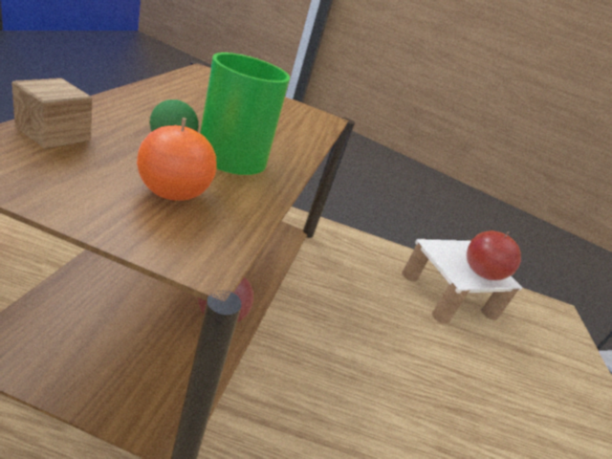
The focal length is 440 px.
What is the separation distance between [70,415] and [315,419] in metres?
0.24

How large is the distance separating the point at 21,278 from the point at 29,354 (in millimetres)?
120

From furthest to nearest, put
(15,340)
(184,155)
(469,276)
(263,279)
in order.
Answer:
(469,276), (263,279), (15,340), (184,155)

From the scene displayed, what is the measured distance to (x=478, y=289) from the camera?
0.66 metres

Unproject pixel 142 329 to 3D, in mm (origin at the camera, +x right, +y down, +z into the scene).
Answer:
(-187, 115, 504)

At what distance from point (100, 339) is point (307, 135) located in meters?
0.34

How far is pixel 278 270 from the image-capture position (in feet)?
2.18

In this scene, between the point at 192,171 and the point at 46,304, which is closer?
the point at 192,171

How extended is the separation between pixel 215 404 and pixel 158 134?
0.922ft

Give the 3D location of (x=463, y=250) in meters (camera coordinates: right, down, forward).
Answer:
(0.267, 0.035, 0.747)

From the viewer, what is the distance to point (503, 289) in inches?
26.89

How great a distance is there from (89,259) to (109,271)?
0.108ft

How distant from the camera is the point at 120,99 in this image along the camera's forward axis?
48.8 cm

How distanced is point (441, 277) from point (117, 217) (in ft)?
2.01

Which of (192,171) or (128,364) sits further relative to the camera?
(128,364)

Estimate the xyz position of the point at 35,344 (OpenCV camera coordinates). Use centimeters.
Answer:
(-27.7, 11.8, 45.0)

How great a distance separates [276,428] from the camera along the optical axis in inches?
17.97

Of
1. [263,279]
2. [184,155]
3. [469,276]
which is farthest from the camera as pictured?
[469,276]

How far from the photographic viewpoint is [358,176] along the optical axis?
2676 millimetres

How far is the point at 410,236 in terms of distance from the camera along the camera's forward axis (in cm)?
224.0

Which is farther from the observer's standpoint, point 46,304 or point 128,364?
point 46,304

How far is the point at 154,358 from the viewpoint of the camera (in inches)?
18.78

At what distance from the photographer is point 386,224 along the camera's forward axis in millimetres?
2276
